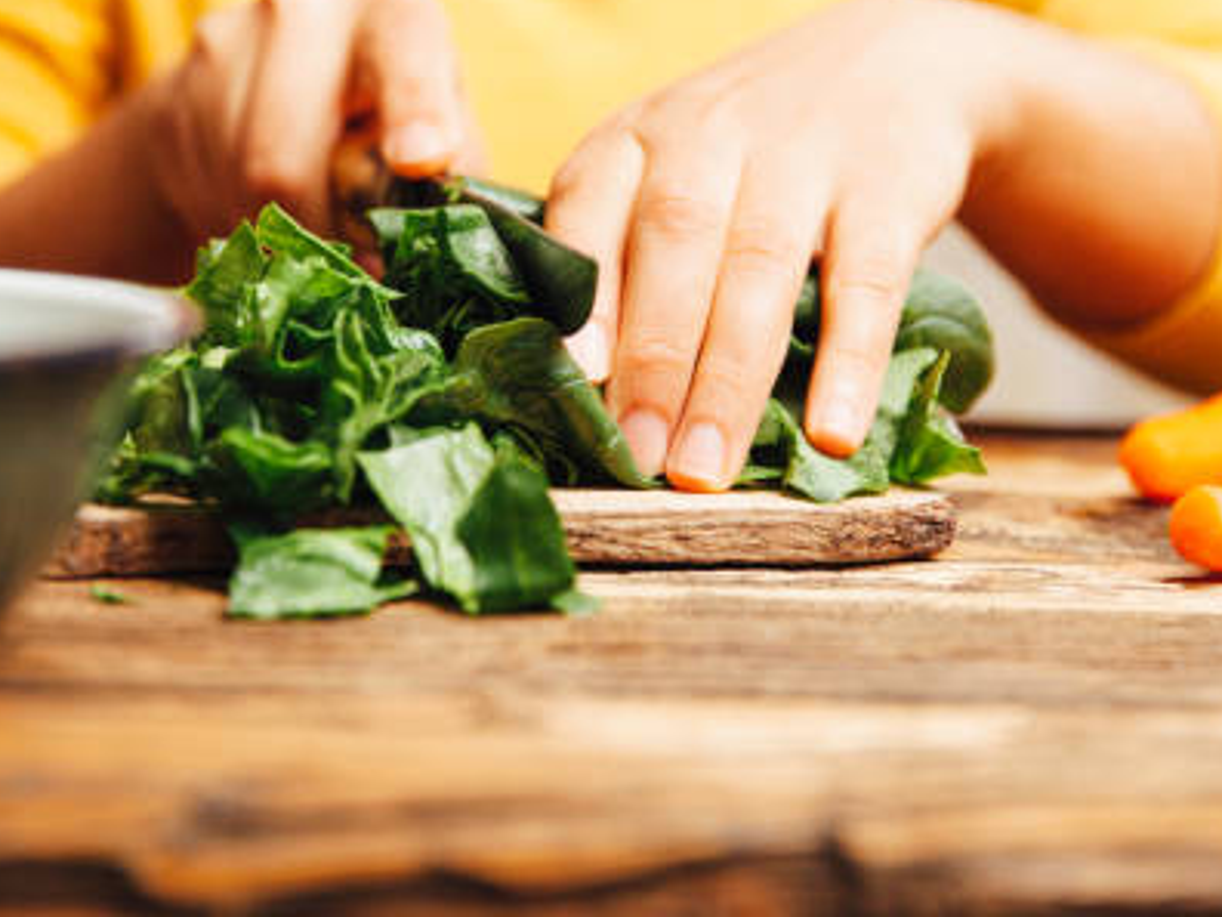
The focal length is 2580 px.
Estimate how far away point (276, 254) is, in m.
0.632
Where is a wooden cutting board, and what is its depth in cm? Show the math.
Pixel: (581, 520)
Endpoints: (57, 551), (951, 526)
Apparent span = sqrt((951 - 57)**2 + (551 - 526)**2) = 894 px
Actual span ~ 21.0 cm
Depth = focal length * actual span / apparent span = 2580 * 21.0 / 894 = 60.6 cm
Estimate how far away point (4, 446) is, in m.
0.467
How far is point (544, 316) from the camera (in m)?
0.626
